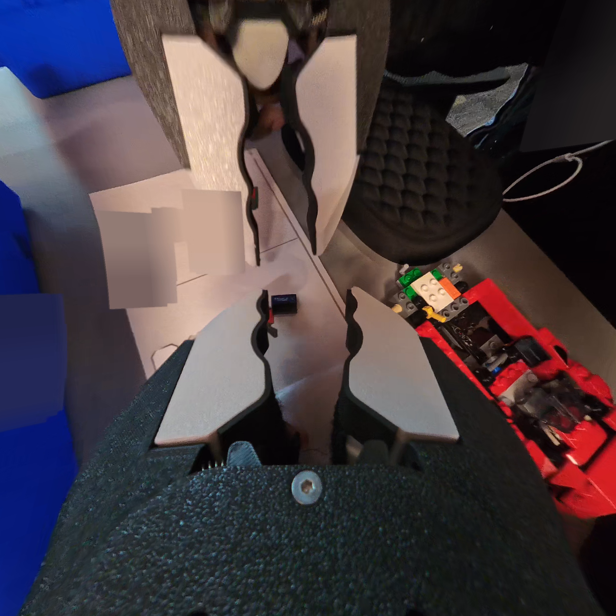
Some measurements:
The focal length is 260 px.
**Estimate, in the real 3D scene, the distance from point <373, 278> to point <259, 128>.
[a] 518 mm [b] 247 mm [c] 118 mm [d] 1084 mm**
[c] 118 mm

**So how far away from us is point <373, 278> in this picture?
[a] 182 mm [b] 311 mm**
[a] 182 mm

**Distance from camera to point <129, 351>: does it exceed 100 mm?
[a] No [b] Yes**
[b] Yes

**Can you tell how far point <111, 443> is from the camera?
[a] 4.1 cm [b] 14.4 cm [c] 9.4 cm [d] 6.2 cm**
[d] 6.2 cm

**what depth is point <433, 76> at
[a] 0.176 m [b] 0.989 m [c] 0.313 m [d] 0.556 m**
[c] 0.313 m

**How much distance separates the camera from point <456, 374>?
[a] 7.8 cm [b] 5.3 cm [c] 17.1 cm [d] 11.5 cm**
[a] 7.8 cm

